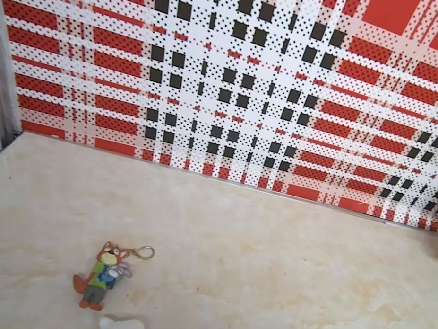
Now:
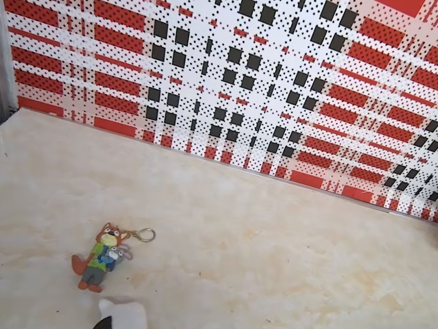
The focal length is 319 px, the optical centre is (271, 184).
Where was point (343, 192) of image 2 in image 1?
[339, 204]
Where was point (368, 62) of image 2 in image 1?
[358, 79]
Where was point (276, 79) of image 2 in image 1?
[270, 97]
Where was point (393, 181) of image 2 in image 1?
[389, 192]
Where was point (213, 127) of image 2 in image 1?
[210, 144]
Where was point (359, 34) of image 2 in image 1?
[349, 53]
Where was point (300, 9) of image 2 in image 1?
[290, 31]
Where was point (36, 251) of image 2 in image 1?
[39, 271]
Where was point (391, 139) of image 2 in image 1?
[384, 151]
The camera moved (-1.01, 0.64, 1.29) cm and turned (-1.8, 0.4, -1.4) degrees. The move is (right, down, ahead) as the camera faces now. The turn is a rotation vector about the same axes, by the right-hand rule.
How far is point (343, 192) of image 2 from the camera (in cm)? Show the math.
In image 1: (339, 204)
Lens distortion: small
Corrected for the turn = (339, 204) rotated by (1.8, -0.4, 1.4) degrees = (336, 196)
Parallax in x = 336 - 343 = -7 px, too small to triangulate
Depth by eye ≈ 68.0 cm
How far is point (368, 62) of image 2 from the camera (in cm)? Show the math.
In image 1: (358, 79)
Lens distortion: small, but non-square pixels can throw off triangulation
Depth by eye ≈ 50.5 cm
